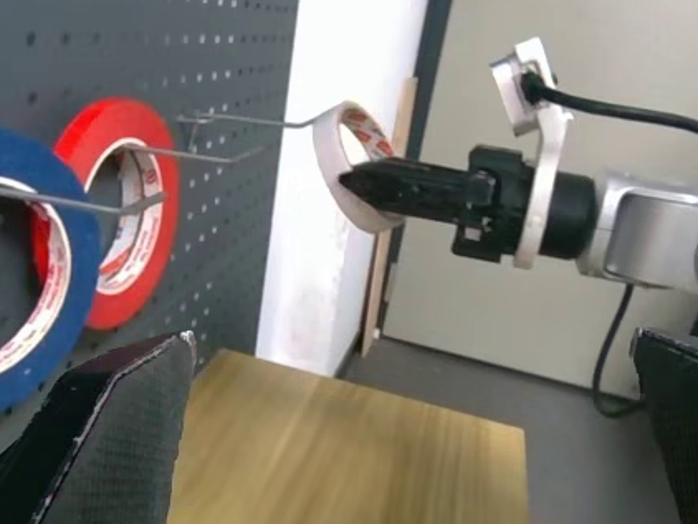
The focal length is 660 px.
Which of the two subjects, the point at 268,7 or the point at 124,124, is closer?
the point at 124,124

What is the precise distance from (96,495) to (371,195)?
33.3 centimetres

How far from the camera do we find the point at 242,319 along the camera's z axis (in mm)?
621

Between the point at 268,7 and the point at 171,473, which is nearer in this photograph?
the point at 171,473

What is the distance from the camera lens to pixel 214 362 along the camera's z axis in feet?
1.872

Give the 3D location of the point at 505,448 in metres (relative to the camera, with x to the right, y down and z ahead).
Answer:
(0.131, 0.158, 0.537)

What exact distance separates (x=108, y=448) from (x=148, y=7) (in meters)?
0.321

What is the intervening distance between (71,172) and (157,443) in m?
0.210

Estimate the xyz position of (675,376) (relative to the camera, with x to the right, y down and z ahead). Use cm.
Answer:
(4.7, 1.6, 9.1)

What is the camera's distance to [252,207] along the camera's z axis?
1.892 ft

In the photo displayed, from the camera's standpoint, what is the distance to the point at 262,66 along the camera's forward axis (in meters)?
0.524

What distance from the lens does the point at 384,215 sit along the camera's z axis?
1.357 ft

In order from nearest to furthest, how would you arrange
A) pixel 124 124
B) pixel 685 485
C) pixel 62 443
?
pixel 62 443, pixel 685 485, pixel 124 124

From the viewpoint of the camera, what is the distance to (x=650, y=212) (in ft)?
1.136

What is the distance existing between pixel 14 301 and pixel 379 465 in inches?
12.01

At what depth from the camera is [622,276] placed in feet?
1.196

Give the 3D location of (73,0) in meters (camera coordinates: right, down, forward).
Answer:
(-0.119, -0.112, 0.285)

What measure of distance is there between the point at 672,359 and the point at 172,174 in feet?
1.039

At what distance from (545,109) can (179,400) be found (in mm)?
297

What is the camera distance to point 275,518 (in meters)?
0.422

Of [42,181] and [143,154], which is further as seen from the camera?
[143,154]

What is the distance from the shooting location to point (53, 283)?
0.864ft

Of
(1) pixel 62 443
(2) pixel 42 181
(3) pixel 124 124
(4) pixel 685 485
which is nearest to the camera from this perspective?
(1) pixel 62 443
